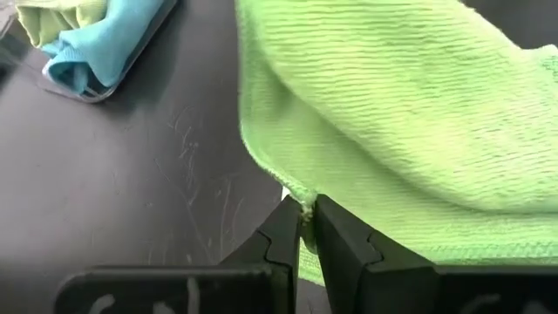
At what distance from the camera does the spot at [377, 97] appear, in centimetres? 11.6 centimetres
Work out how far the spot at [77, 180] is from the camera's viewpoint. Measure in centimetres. 26.2 centimetres
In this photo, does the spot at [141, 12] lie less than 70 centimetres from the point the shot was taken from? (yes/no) yes
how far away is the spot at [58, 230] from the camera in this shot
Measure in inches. 9.5 inches
